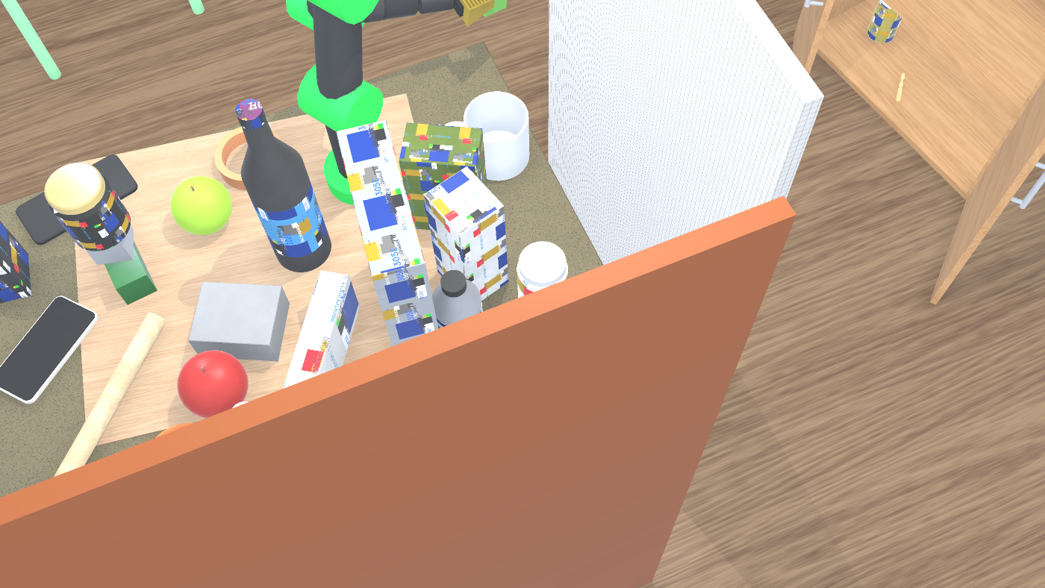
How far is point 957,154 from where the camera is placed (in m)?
2.37

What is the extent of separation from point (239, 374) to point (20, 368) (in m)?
0.30

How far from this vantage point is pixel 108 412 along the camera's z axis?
1.30 metres

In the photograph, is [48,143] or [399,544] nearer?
[399,544]

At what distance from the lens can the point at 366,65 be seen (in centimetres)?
254.5

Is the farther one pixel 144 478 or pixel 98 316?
pixel 98 316

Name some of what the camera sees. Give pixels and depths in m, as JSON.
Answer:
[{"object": "phone", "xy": [45, 349], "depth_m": 1.353}]

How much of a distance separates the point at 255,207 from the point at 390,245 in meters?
0.28

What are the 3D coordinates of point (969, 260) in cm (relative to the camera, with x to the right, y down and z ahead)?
(96.3, -7.3, 225.9)

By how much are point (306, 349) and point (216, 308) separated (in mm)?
157

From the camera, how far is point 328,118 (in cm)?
130.4

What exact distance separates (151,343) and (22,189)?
1.27 metres

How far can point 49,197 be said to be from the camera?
4.089ft

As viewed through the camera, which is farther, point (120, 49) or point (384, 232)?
point (120, 49)

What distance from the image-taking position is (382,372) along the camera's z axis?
30.56 inches

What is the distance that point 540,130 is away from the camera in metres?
2.44

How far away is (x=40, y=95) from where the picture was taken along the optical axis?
2519mm

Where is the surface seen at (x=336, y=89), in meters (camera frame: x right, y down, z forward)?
(-0.227, -0.250, 1.276)
